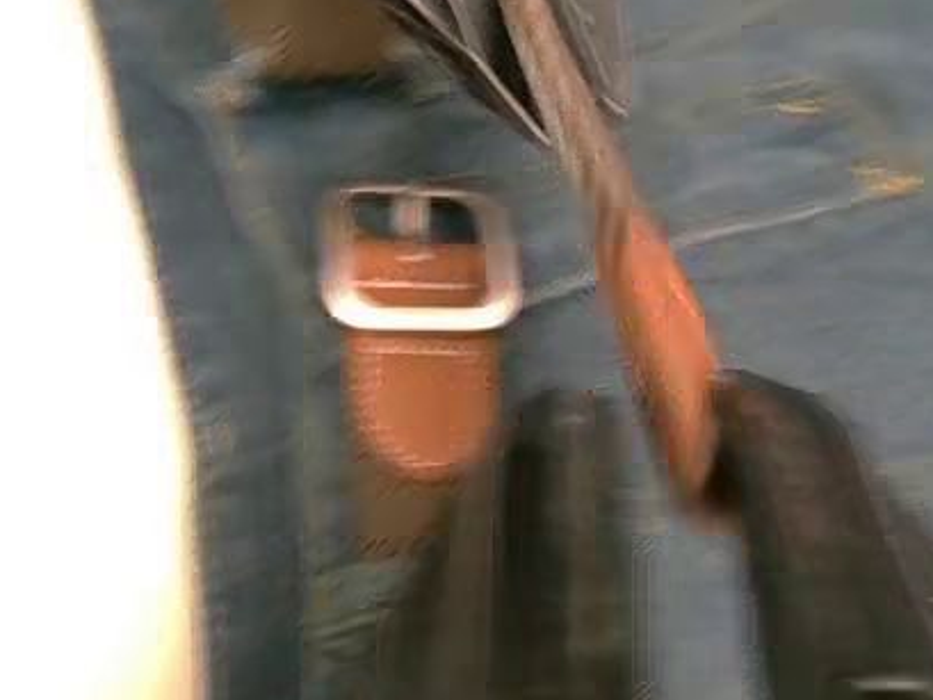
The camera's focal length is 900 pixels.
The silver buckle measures 4.6 cm across.
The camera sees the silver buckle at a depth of 20.8 cm.
